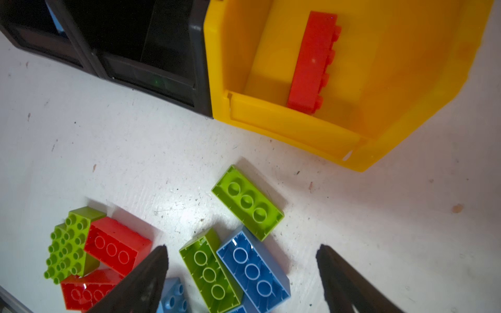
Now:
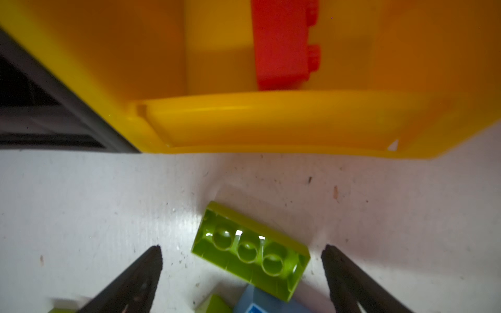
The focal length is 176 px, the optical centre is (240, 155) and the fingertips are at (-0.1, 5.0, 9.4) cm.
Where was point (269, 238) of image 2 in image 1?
[261, 199]
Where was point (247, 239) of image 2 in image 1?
[248, 194]
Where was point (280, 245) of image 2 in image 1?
[267, 205]
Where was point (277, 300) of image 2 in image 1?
[255, 238]
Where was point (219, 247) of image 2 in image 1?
[229, 194]
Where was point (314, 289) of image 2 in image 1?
[278, 245]
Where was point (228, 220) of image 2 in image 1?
[241, 179]
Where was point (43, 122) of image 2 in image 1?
[167, 81]
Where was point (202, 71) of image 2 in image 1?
[256, 85]
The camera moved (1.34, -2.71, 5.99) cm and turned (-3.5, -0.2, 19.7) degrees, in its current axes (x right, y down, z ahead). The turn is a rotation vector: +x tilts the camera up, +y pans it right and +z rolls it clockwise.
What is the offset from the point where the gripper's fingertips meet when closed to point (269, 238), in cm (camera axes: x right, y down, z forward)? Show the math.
In image 1: (261, 199)
Lens distortion: small
Without the rotation = (261, 199) rotated by (3.5, 0.2, -19.7) degrees = (273, 178)
Disparity in y = 178 - 238 = -60 px
Pixels from centre = 178 - 155 = 23 px
Depth = (focal length · move down - pixels from centre · move ahead) / disparity = (176 · (-2.71) - 23 · 5.99) / (-60) = (-476.96 - 137.77) / (-60) = -614.73 / (-60) = 10.2 cm
Right of the camera ≈ 1.7 cm
Down from the camera ≈ 4.5 cm
From the fingertips = (right, down, depth) - fingertips = (1.7, 4.5, 10.2) - (-0.1, 5.0, 9.4) = (1.8, -0.5, 0.8) cm
Between the fingers? maybe
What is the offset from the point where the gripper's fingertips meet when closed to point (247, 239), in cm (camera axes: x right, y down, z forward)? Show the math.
In image 1: (248, 194)
Lens distortion: small
Without the rotation = (248, 194) rotated by (3.5, 0.2, -19.7) degrees = (259, 178)
Disparity in y = 178 - 239 = -61 px
Pixels from centre = 178 - 155 = 23 px
Depth = (focal length · move down - pixels from centre · move ahead) / disparity = (176 · (-2.71) - 23 · 5.99) / (-61) = (-476.96 - 137.77) / (-61) = -614.73 / (-61) = 10.1 cm
Right of the camera ≈ 0.4 cm
Down from the camera ≈ 4.5 cm
From the fingertips = (right, down, depth) - fingertips = (0.4, 4.5, 10.1) - (-0.1, 5.0, 9.4) = (0.5, -0.5, 0.7) cm
Between the fingers? maybe
